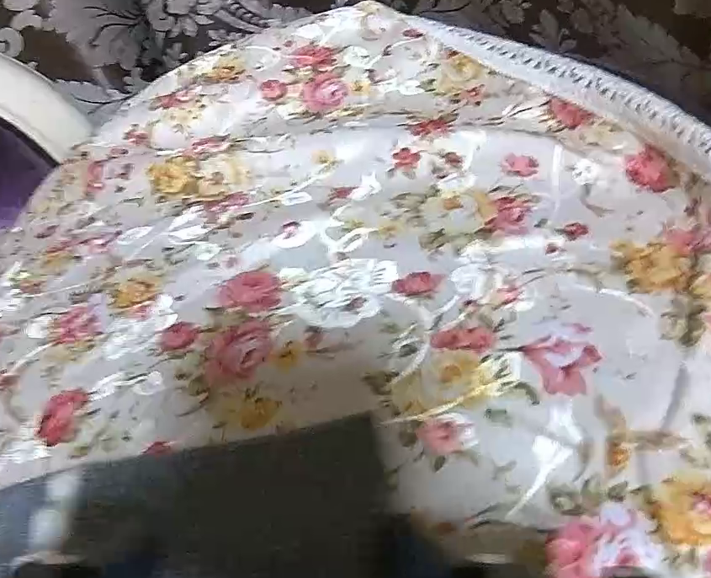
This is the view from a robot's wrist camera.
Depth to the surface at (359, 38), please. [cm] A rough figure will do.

34 centimeters.

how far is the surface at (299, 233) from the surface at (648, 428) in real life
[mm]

149 millimeters.

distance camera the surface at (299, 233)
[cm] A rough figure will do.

25 centimeters.

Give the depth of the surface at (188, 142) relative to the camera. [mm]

323 millimeters.

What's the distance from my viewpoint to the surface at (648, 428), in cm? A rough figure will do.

15 centimeters.

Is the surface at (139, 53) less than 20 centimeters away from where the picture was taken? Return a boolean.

False

